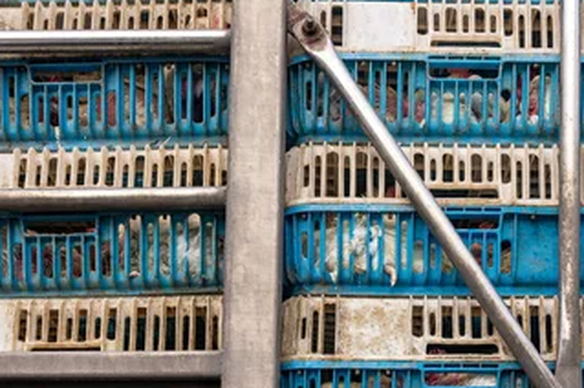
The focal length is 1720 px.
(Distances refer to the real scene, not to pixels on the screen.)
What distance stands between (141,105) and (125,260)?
1.17 feet

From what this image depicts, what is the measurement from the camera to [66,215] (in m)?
3.73

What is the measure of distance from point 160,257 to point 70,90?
1.41 ft

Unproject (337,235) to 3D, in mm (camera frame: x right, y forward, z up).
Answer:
(98, 3685, -88)

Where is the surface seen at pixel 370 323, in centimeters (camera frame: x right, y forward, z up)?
(17, 364, -27)

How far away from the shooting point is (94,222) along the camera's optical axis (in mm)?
3716

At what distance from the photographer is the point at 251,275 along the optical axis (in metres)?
3.54

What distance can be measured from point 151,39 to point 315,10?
1.26 ft

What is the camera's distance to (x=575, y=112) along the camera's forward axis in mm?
3668

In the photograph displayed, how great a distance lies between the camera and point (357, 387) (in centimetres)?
362

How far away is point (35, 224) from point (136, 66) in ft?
1.34

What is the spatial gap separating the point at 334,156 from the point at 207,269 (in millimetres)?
367

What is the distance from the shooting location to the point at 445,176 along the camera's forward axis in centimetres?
374

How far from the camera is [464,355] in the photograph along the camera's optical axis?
3.59 m

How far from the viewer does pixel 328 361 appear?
3.60 meters

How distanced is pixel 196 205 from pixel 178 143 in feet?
0.74

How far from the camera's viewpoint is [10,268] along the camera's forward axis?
3706mm

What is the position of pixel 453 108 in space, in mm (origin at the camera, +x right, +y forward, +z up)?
(350, 3749, 185)
